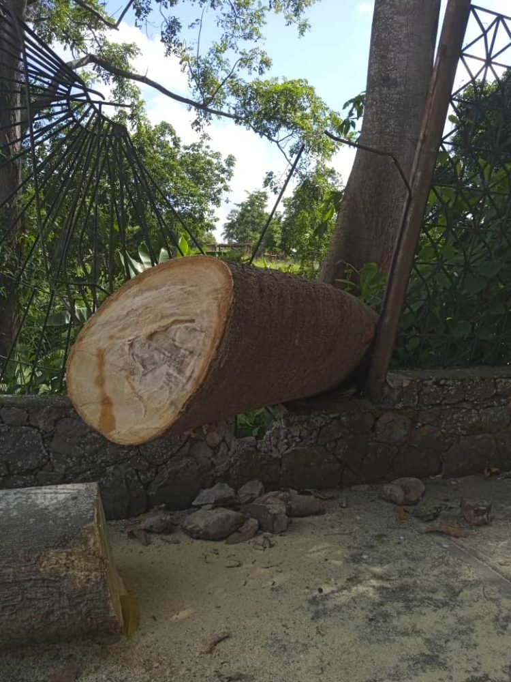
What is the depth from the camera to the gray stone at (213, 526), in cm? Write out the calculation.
Edge pixels: (181, 523), (243, 523)
Real span across the view ~ 25.1 cm
Span in pixels = 243 - 181 = 62 px
Focal length ~ 550 px
Depth = focal length * real span / span in pixels = 550 * 25.1 / 62 = 222.7 cm
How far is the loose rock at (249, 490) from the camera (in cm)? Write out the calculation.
Edge pixels: (237, 497), (263, 485)
Real span across the view ~ 13.2 cm
Span in pixels = sqrt((263 - 237)**2 + (497 - 485)**2) = 29 px
Depth = focal length * real span / span in pixels = 550 * 13.2 / 29 = 250.3 cm
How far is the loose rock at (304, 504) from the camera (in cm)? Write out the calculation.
Edge pixels: (287, 504), (324, 504)
Real span across the view ~ 16.3 cm
Span in pixels = 324 - 287 = 37 px
Depth = focal length * real span / span in pixels = 550 * 16.3 / 37 = 242.3 cm
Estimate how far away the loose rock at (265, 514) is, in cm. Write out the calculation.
Edge pixels: (241, 510), (286, 510)
Real span across the view ~ 18.6 cm
Span in pixels = 286 - 241 = 45 px
Depth = focal length * real span / span in pixels = 550 * 18.6 / 45 = 227.3 cm
